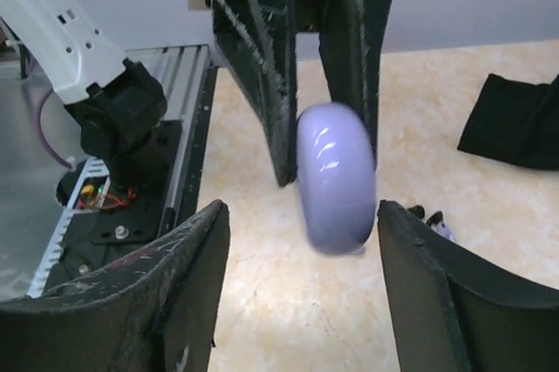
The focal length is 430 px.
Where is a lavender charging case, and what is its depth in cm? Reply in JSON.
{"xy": [336, 169], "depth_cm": 11.8}
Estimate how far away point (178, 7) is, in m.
0.701
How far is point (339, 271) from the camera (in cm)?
42.5
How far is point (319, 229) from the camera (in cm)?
12.2
